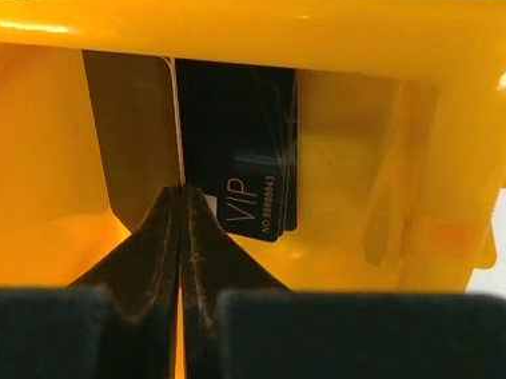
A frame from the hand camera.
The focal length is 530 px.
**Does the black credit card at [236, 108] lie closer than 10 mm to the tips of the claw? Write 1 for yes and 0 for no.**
0

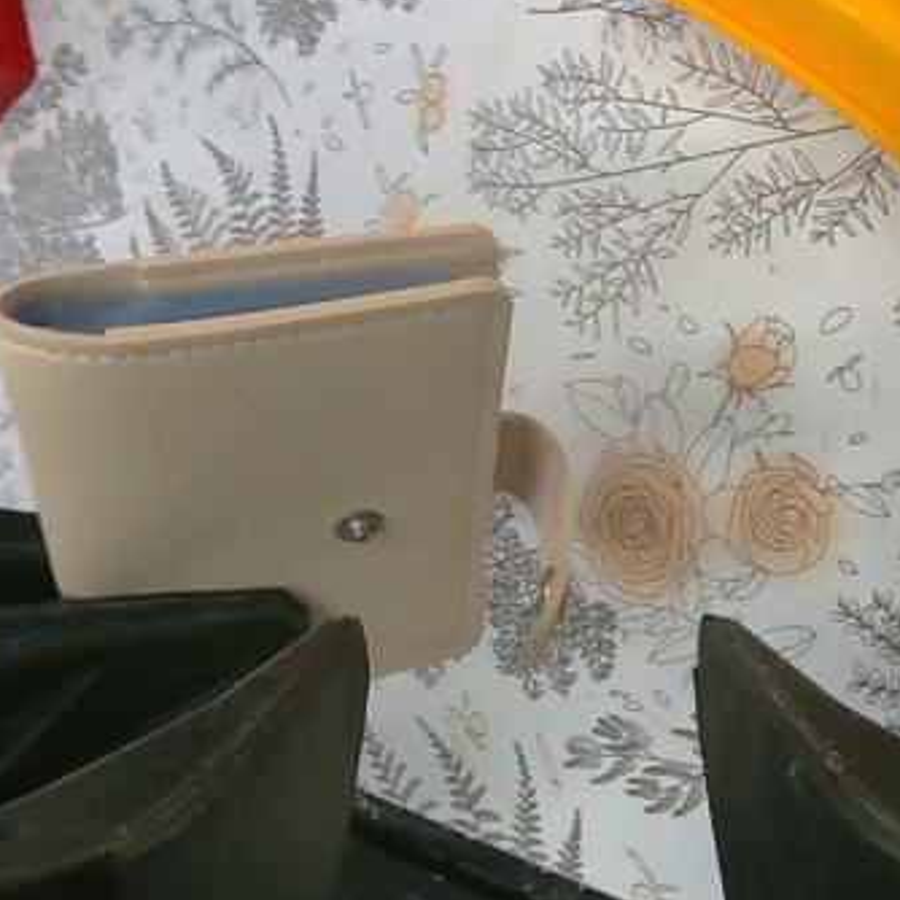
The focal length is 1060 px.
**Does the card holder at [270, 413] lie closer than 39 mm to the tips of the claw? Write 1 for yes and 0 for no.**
0

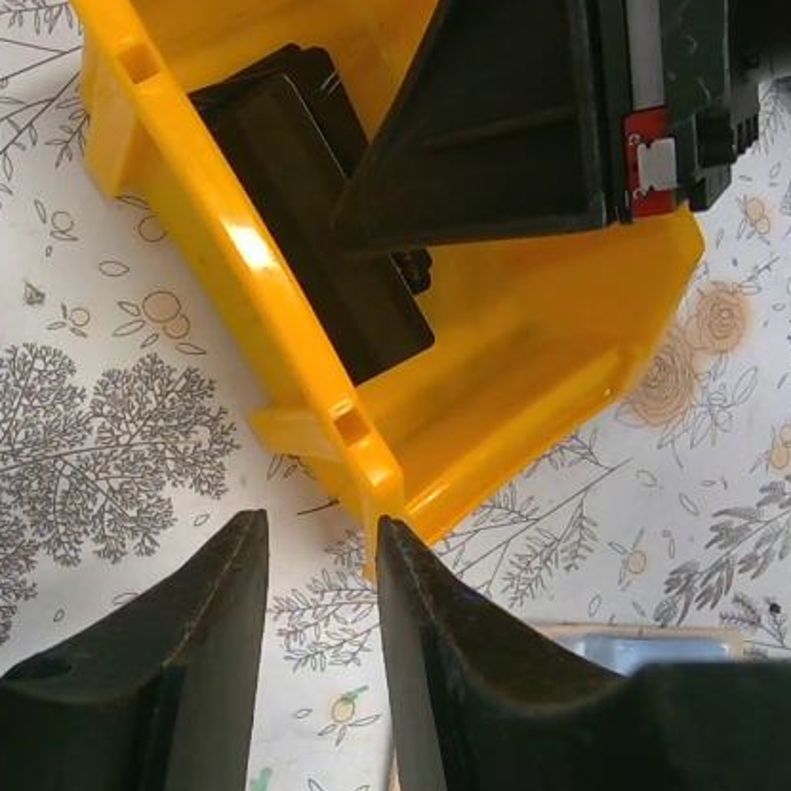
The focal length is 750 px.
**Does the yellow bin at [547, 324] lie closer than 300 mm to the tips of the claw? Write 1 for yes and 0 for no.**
1

